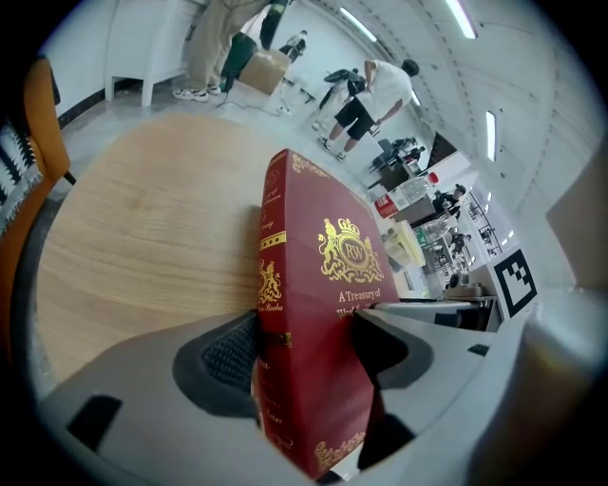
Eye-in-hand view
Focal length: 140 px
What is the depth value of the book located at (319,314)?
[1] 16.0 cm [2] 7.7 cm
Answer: 2
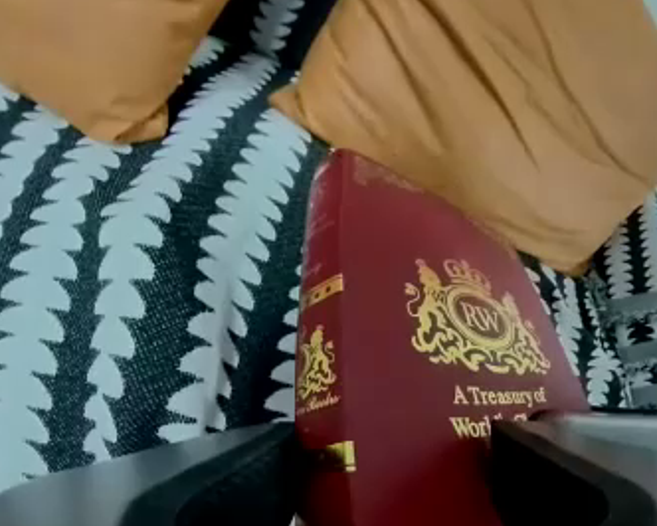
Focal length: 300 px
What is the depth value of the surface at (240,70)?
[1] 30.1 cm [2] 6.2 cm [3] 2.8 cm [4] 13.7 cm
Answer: 1
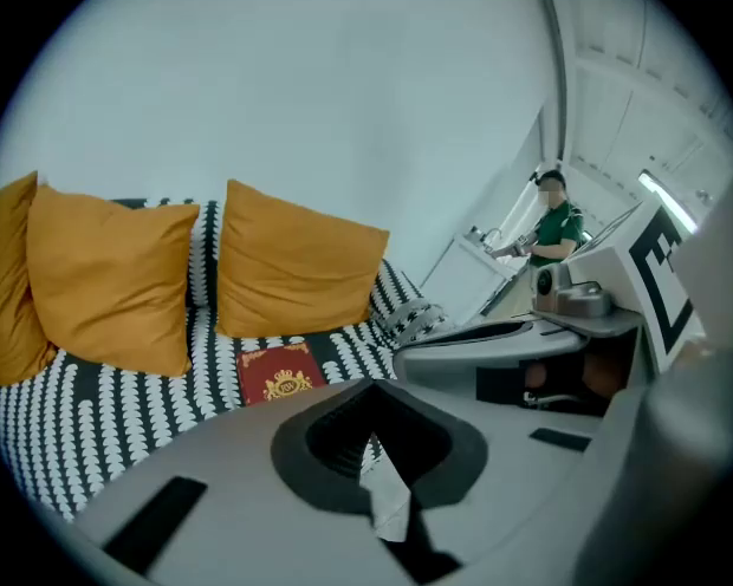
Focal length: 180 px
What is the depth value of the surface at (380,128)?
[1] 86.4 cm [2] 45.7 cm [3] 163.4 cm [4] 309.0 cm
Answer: 2
